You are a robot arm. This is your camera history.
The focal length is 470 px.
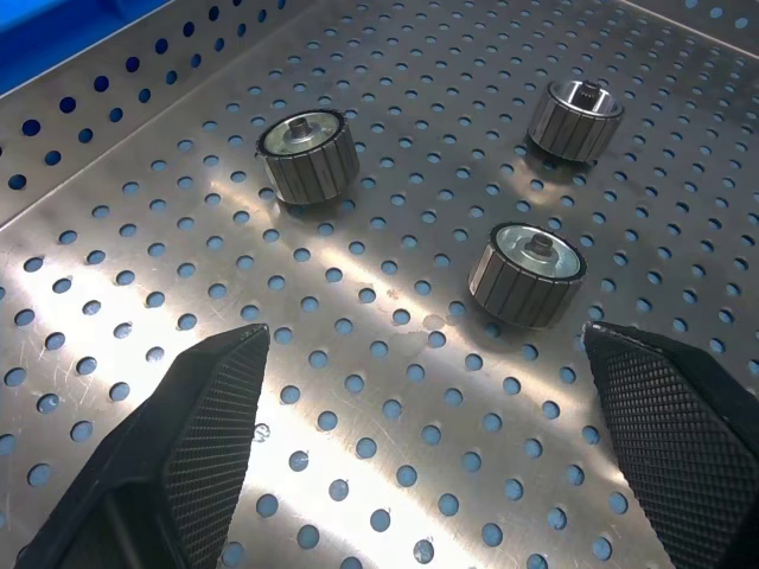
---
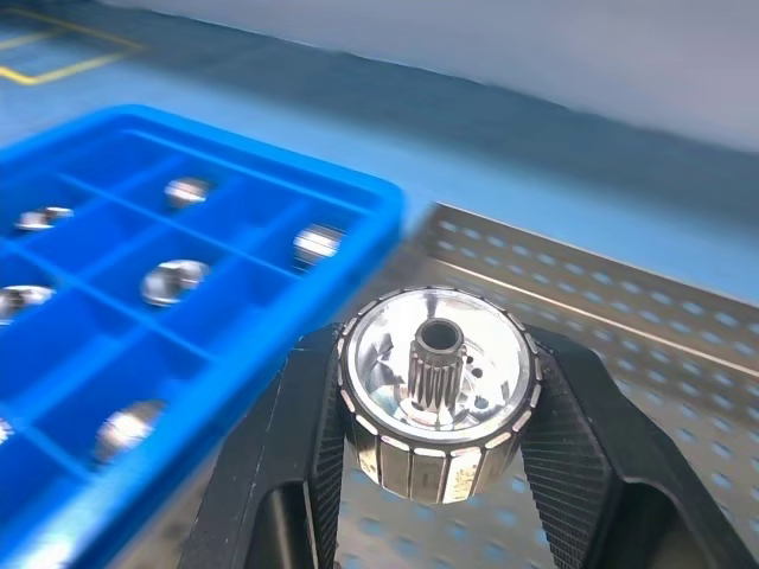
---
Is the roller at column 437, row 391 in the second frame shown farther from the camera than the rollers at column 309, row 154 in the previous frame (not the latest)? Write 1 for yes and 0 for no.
0
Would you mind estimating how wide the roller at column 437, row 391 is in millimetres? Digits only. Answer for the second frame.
33
